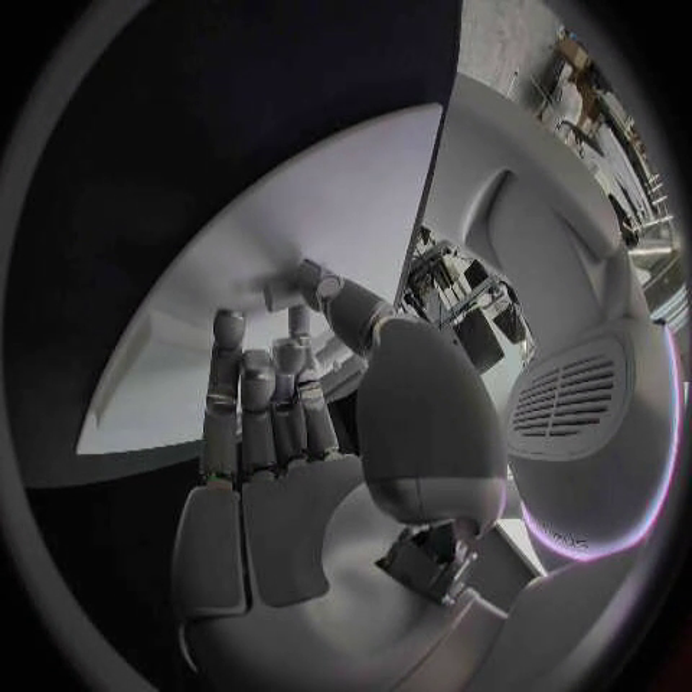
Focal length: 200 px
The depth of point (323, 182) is 8.0 cm.
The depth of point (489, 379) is 257.3 cm.
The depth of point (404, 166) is 9.3 cm.
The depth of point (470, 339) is 109.3 cm.
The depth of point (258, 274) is 10.4 cm.
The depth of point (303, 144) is 6.6 cm.
